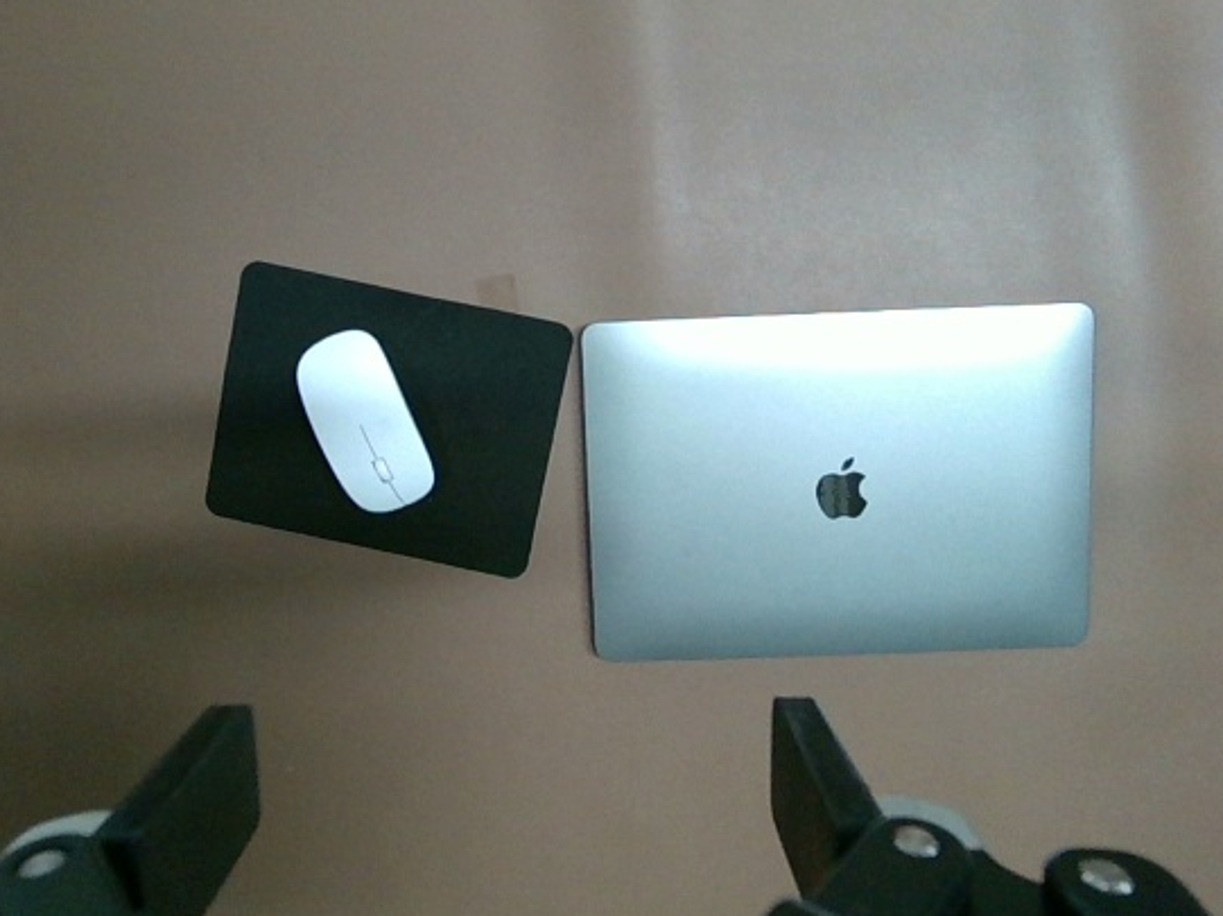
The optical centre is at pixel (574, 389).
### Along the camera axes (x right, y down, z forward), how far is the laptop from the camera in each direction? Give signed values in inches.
(6.2, 2.2, 20.7)

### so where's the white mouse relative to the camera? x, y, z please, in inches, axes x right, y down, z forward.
(-5.0, 0.6, 20.3)

